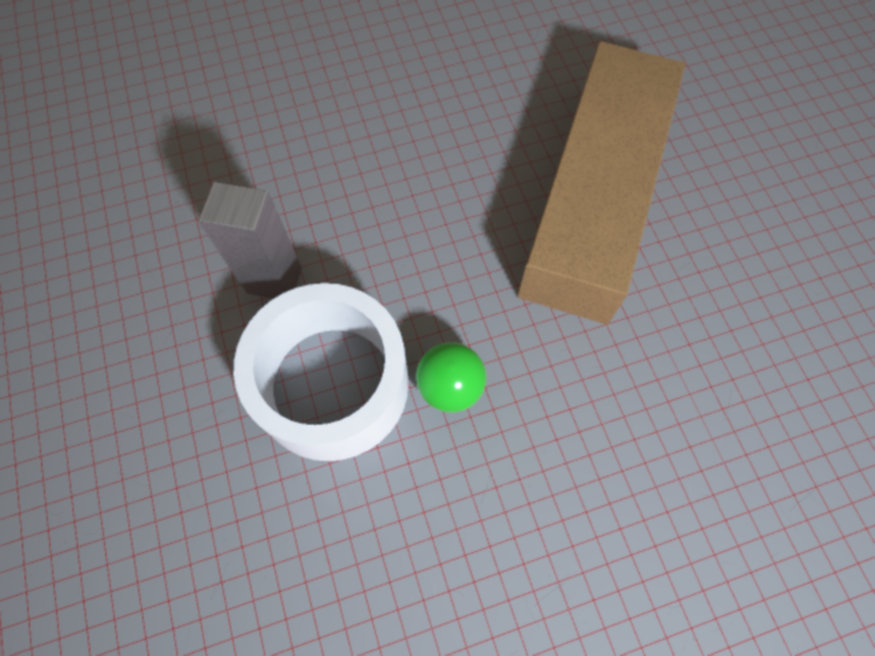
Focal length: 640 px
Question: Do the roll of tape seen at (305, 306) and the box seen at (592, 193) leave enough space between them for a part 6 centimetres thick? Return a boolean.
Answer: true

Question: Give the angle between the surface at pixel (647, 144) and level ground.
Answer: 0 deg

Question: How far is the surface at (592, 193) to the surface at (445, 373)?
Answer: 15 centimetres

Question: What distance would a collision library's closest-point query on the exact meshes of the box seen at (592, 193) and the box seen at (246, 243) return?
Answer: 15 centimetres

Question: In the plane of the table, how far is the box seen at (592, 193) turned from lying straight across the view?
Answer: 71 deg

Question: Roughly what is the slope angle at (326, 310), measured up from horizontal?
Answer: 90 deg

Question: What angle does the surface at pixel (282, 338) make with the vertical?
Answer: 0 deg

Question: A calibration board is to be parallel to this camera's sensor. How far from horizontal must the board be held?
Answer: 22 deg

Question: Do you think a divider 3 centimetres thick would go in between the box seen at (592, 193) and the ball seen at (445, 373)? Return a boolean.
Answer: true

